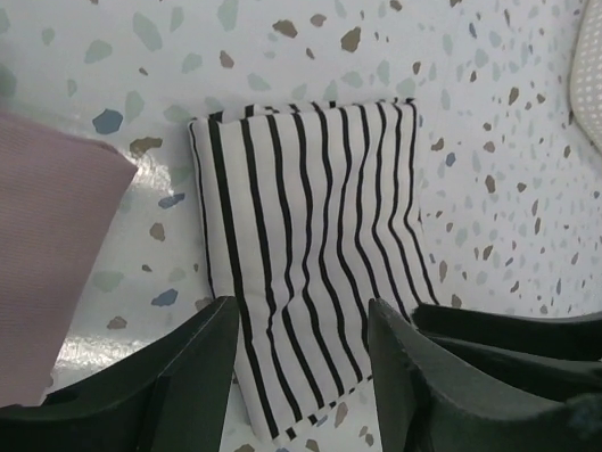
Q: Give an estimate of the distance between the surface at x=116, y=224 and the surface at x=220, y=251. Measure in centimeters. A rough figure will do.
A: 6
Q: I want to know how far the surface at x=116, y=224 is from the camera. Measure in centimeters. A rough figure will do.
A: 25
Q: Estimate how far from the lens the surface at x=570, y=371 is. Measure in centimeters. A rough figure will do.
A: 14
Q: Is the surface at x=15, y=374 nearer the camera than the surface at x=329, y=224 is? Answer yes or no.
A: yes
